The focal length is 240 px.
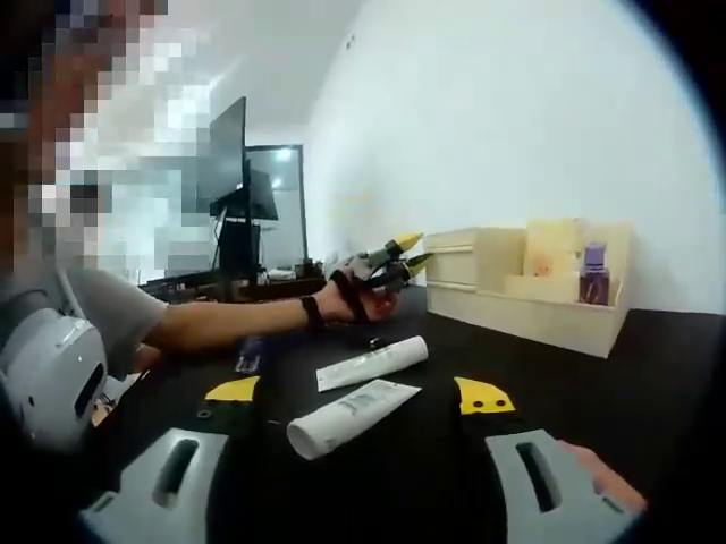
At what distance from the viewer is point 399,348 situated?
0.23 meters

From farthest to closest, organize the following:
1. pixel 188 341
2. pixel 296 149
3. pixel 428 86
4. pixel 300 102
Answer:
pixel 296 149 > pixel 300 102 > pixel 428 86 > pixel 188 341

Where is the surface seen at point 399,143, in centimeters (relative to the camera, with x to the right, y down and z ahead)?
(14.9, -48.8, 81.4)

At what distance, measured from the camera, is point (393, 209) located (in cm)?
92.4

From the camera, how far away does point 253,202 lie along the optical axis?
126.4 cm

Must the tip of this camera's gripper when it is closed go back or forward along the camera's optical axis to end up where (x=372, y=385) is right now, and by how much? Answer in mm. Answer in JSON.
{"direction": "forward", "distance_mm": 60}

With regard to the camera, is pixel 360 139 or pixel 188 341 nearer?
pixel 188 341

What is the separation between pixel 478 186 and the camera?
52.4 centimetres

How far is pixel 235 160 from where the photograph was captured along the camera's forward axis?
64.2 cm

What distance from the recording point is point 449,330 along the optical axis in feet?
1.07

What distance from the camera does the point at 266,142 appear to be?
2.33 meters

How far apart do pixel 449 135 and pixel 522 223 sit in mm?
338

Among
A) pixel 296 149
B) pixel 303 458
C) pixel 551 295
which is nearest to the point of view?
pixel 303 458

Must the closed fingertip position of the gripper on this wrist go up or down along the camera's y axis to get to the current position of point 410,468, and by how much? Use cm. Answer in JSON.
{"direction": "down", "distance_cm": 5.4}

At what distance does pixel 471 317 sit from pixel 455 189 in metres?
0.41

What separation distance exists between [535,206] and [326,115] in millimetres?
1779

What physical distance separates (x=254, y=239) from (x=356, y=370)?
1252 mm

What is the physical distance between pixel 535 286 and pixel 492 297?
0.07m

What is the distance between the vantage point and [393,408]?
0.506 feet

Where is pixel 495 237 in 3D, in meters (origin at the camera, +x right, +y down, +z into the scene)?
(0.211, -0.054, 0.334)

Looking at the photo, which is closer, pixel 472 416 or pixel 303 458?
pixel 472 416

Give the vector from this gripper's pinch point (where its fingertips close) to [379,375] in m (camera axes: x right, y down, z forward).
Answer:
(0.007, 0.044, 0.088)

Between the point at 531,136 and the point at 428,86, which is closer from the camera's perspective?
the point at 531,136

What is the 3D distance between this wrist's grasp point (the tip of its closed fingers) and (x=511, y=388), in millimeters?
124

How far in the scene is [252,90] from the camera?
1588mm

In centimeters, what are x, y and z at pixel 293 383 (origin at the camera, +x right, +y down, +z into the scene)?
(-6.7, 11.1, 21.4)

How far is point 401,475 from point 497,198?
557mm
